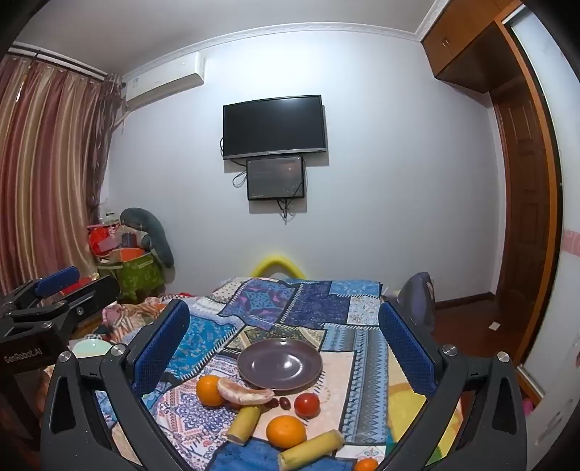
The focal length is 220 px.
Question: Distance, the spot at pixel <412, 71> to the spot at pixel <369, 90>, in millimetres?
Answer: ~514mm

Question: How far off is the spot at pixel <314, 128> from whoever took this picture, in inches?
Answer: Around 55in.

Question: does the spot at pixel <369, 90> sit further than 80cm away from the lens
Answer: yes

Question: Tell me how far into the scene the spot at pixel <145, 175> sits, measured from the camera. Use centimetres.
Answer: Close to 165cm.

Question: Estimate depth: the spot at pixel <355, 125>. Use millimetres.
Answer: About 1400mm.

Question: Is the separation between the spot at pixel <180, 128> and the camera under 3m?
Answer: yes

